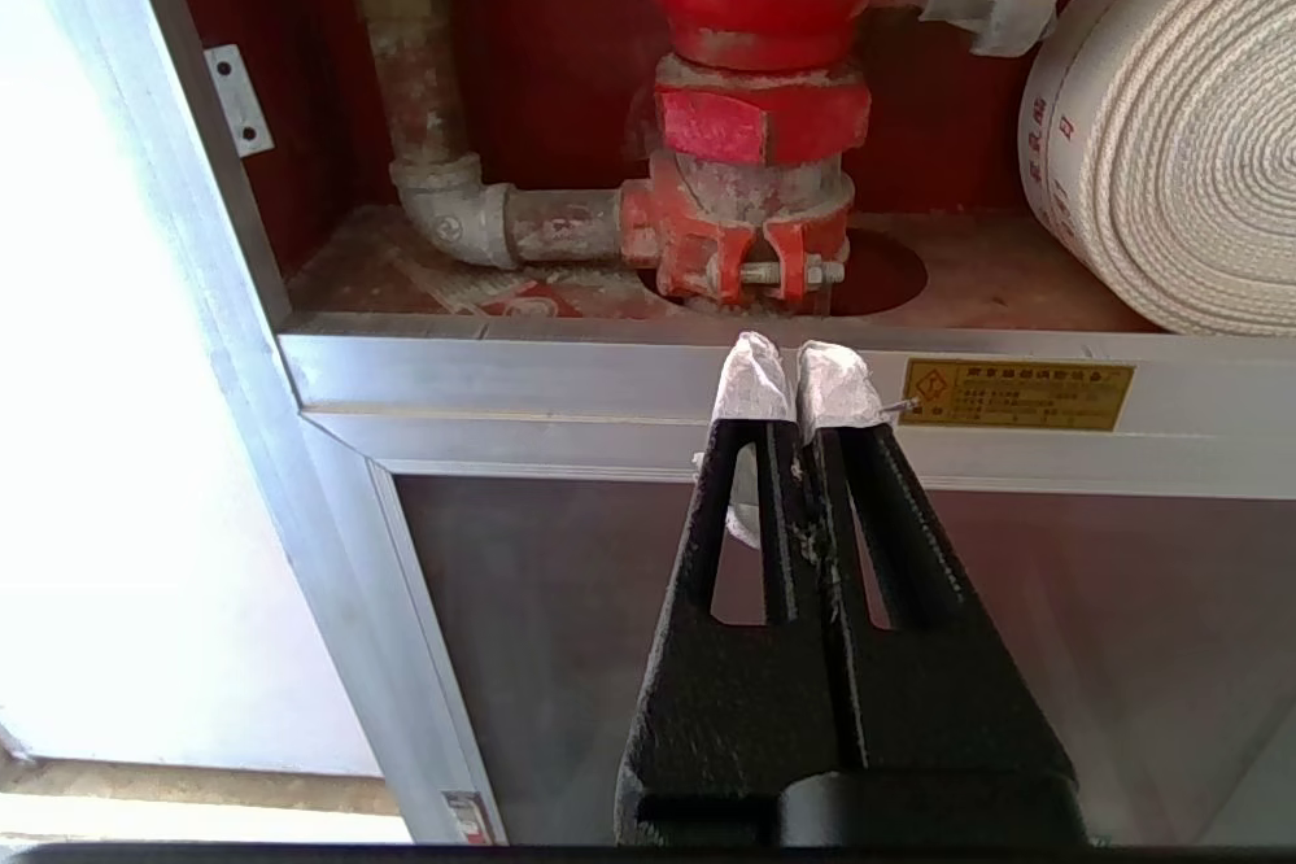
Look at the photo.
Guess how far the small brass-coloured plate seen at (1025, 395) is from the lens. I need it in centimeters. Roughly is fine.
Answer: 35
